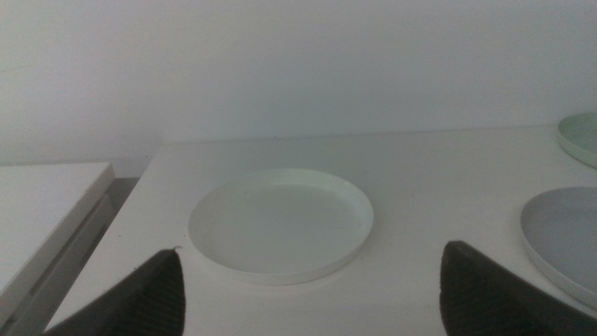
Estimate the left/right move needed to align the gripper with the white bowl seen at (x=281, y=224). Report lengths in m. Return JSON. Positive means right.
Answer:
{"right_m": -0.022}
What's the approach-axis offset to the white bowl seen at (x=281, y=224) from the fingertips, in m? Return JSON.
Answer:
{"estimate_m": 0.282}
